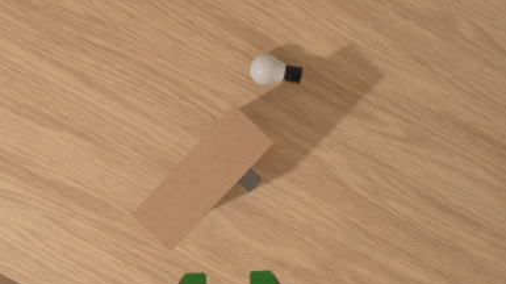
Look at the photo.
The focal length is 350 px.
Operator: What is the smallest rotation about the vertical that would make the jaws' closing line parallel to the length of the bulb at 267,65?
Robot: 11°.
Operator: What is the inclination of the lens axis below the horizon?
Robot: 86°.
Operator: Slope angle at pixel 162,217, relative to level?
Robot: 0°.
